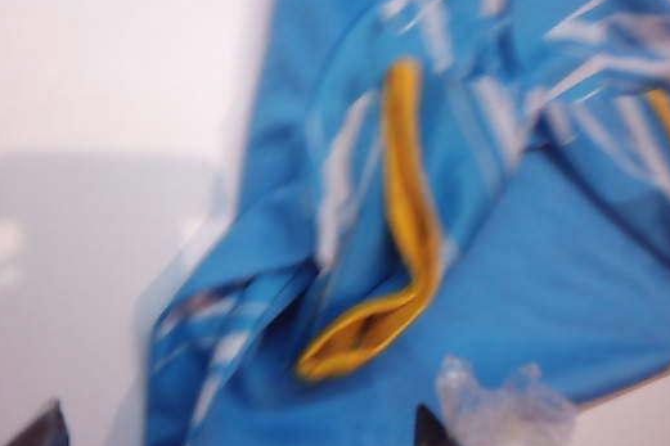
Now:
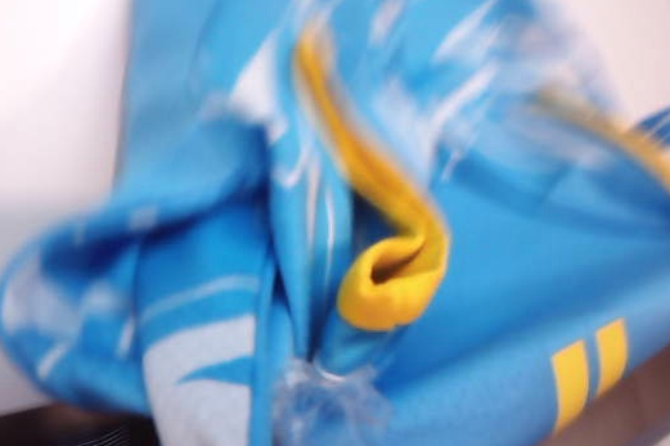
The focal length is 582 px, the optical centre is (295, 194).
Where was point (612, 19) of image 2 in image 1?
out of view
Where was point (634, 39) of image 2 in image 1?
out of view
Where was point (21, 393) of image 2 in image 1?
out of view
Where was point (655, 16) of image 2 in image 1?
out of view
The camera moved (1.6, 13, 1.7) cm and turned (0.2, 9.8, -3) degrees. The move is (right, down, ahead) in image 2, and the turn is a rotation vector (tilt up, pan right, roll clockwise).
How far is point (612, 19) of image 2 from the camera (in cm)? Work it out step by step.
Match in image 1: out of view, so can't triangulate
Estimated depth ≈ 46.6 cm
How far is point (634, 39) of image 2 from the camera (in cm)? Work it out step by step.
Match in image 1: out of view, so can't triangulate
Estimated depth ≈ 48.7 cm
